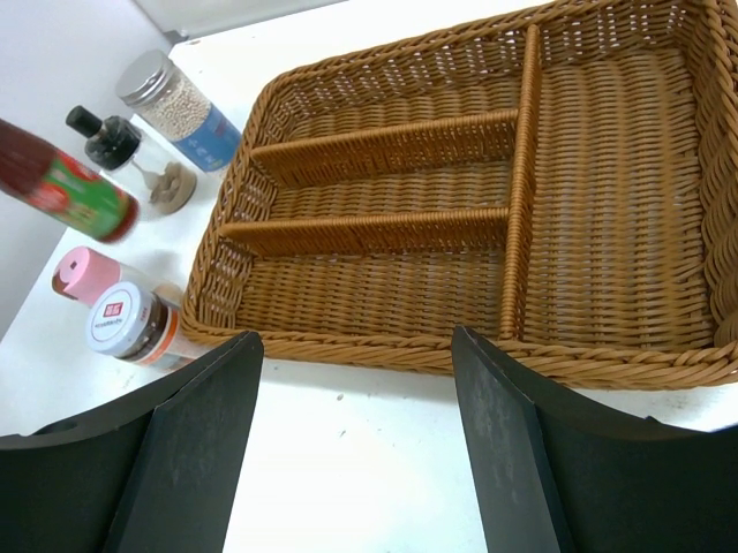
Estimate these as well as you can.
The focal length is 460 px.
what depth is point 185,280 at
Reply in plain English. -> That's 0.491 m.
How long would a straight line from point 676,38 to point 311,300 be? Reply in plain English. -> It's about 0.348 m.
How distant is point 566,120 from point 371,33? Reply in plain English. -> It's about 0.289 m.
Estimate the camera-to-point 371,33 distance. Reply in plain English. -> The camera is 0.538 m from point 371,33.
